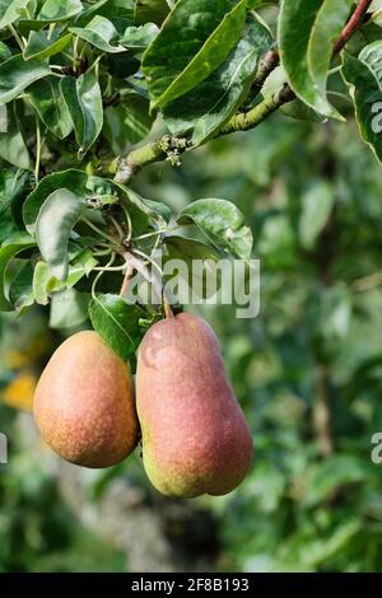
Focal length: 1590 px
Question: Can you measure the twig @ (126,275) to the ripe pear @ (189,411)? (in centimeters) Roughly is fine.
Answer: 10 cm

Question: How wide does the hand have to open to take the ripe pear @ (189,411)? (in centimeters) Roughly is fine.
Answer: 6 cm

Question: Longest visible extent of the ripe pear @ (189,411)? (in centimeters) Roughly is fine.
Answer: 11 cm

Question: Tell me how far into the scene the leaf @ (219,89) sits, measured from the camera. (in centimeters) Roughly is fine.
Answer: 95 cm

Question: How far away from the viewer does the ripe pear @ (189,411) sit? (in centimeters) Roughly is fine.
Answer: 95 cm

